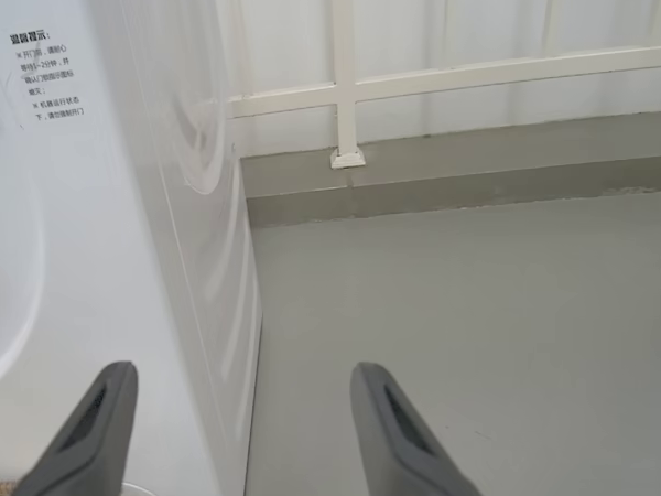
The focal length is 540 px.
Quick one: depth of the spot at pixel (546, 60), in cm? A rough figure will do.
It's roughly 120 centimeters from the lens.
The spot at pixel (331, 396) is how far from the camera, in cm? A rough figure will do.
I'd say 73 centimeters.
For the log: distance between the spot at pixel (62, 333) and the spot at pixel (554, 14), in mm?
Around 1138 millimeters.
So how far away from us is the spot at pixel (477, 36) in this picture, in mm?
Its depth is about 1205 millimeters.
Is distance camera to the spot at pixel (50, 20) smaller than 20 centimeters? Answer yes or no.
no
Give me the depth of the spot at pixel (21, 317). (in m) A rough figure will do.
0.38 meters.
